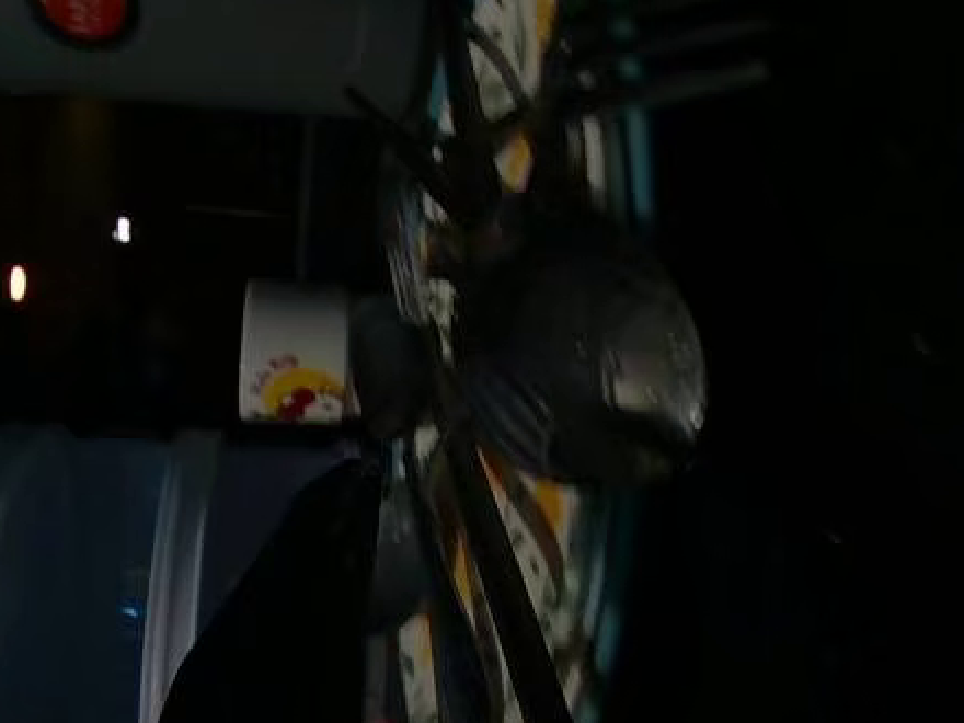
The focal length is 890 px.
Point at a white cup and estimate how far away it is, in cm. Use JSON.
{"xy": [294, 358], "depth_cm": 49.1}
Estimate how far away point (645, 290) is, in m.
0.101
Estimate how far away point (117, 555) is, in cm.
51.1
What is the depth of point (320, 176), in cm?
58.1
